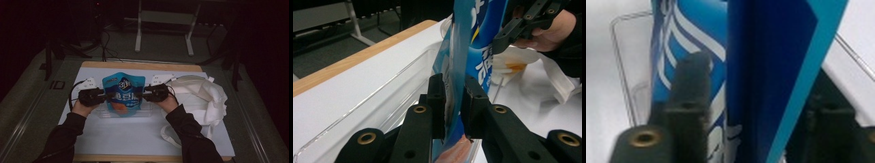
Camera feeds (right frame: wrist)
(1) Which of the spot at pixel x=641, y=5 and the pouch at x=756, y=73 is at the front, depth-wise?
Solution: That's the pouch at x=756, y=73.
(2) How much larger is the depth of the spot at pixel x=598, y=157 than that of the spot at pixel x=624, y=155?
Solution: About 21.0 centimetres.
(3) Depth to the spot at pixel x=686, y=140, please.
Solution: Close to 7.8 centimetres.
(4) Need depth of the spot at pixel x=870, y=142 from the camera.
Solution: About 7.5 centimetres from the camera.
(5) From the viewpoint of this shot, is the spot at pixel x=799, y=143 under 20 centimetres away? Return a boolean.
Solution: true
